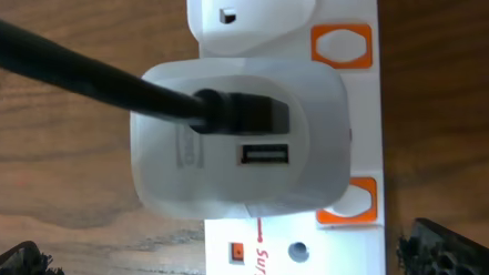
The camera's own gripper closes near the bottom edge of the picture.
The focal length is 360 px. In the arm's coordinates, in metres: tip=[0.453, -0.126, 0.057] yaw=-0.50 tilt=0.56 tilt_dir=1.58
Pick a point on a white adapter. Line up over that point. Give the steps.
White adapter: pixel (210, 176)
Where the gripper would land: (244, 230)
Gap right in the image: about -0.003 m
Gap up in the image: about 0.021 m
Image right, in the arm's axes = (cos(yaw), sin(yaw)) = (cos(-0.50), sin(-0.50)) = (0.878, -0.479)
Image up, in the arm's axes = (-sin(yaw), cos(yaw)) = (0.479, 0.878)
Move = gap right * image right + gap up * image up = -0.003 * (0.878, -0.479) + 0.021 * (0.479, 0.878) = (0.007, 0.020) m
Goal = tip + move = (0.453, -0.126) + (0.007, 0.020) = (0.460, -0.106) m
Distance to move = sqrt(0.007^2 + 0.020^2) = 0.021 m
Lined up before the move (within 0.02 m)? 0.021 >= 0.02, so no
